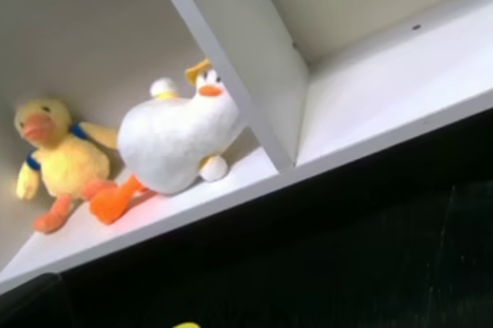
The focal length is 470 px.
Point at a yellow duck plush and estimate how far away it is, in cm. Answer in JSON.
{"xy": [69, 161], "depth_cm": 47.4}
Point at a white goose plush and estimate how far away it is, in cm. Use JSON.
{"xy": [176, 131], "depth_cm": 35.2}
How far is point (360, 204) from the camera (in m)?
0.407
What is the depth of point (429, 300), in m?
0.292
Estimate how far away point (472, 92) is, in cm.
29.1
